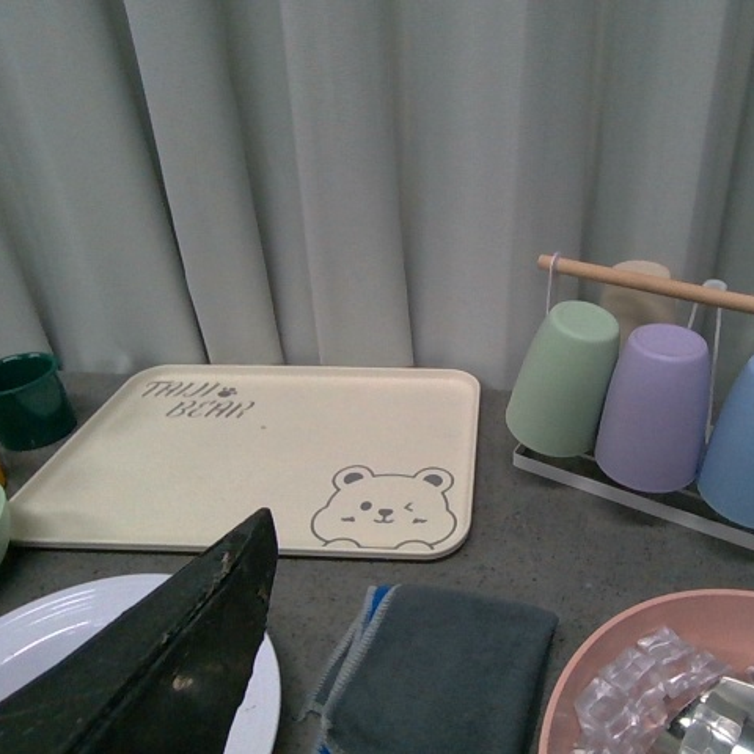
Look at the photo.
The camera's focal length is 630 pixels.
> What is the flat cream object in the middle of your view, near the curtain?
A tray with a bear drawing
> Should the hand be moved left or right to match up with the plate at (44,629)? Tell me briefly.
With the gripper as reference, the plate at (44,629) sits to the left.
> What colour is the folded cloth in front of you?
Dark grey
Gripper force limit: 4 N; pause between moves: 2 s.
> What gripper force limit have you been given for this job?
4 N
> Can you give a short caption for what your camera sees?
Kitchen items on a grey tabletop
